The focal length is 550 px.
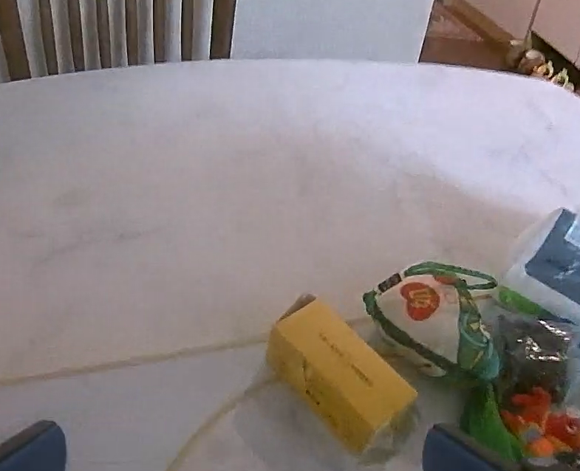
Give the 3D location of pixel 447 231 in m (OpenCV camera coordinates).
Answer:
(0.104, -0.004, 0.354)

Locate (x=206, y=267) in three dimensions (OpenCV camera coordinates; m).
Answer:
(-0.046, 0.018, 0.303)

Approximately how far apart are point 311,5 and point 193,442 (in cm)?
109.1

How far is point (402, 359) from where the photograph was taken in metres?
0.277

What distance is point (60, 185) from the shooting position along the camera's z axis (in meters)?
0.337

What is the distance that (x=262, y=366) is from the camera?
263 mm

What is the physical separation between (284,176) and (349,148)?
6.5cm

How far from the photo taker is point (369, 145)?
409 millimetres

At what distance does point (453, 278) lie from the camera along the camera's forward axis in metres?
0.266

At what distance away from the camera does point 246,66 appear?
471 mm

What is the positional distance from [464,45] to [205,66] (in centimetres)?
230.7

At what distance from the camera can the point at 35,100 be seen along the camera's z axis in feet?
1.331

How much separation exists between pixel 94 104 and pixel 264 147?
14.1 cm

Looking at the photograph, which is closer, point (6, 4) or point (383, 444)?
point (383, 444)

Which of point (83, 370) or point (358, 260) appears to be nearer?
point (83, 370)

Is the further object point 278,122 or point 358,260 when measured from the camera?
point 278,122

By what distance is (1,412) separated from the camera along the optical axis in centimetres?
22.3

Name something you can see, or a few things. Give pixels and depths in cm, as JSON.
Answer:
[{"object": "yellow box", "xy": [338, 381], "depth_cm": 22.9}, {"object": "black packet", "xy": [534, 353], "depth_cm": 25.5}, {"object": "white table", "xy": [113, 180], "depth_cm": 34.5}, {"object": "orange-green toy bag", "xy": [541, 431], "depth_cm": 23.5}]
